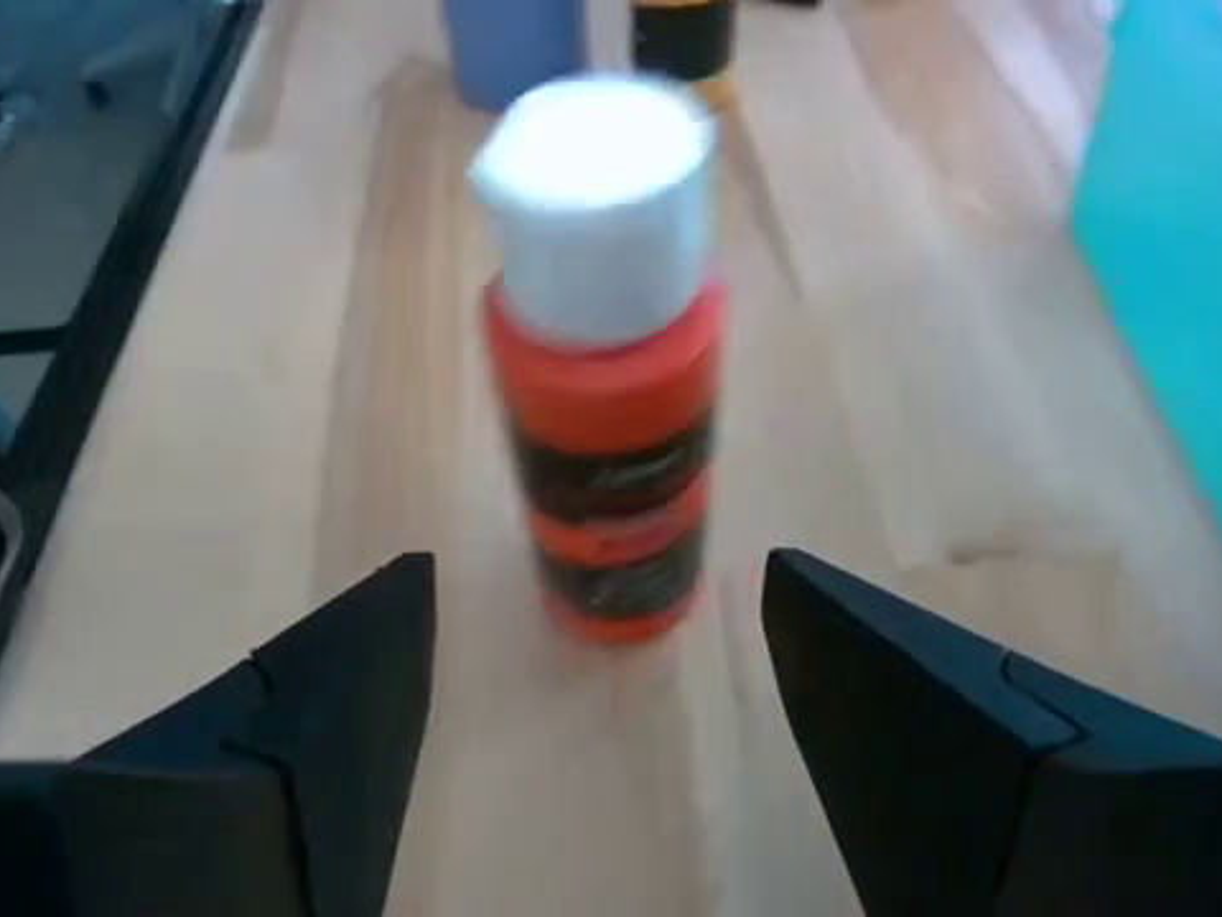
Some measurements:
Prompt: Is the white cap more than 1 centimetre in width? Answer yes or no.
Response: Yes.

